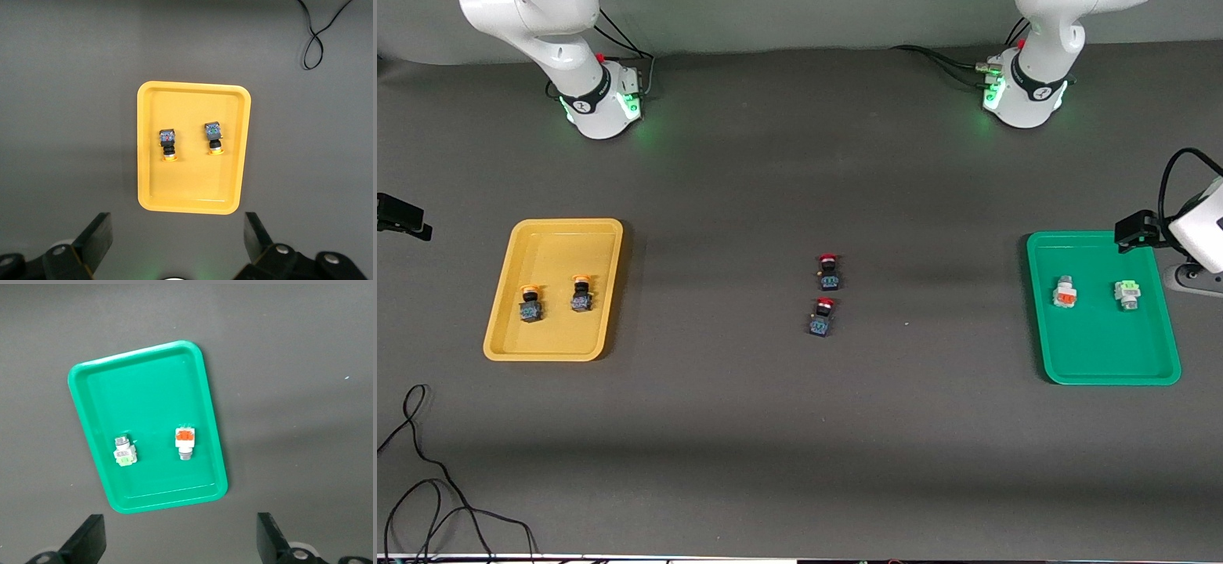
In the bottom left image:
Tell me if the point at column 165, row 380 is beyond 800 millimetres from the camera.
no

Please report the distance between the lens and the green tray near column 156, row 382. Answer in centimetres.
52.4 centimetres

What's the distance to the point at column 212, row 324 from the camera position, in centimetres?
48.7 centimetres

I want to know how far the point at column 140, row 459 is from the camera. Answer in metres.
0.572 metres

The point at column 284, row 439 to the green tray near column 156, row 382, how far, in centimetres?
28.5 centimetres

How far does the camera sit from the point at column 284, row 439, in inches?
20.8 inches

